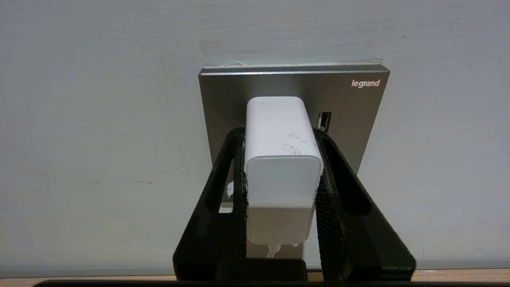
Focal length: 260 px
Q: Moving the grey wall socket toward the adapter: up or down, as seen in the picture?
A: down
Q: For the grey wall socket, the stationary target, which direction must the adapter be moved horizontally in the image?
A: right
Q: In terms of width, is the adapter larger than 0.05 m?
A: no
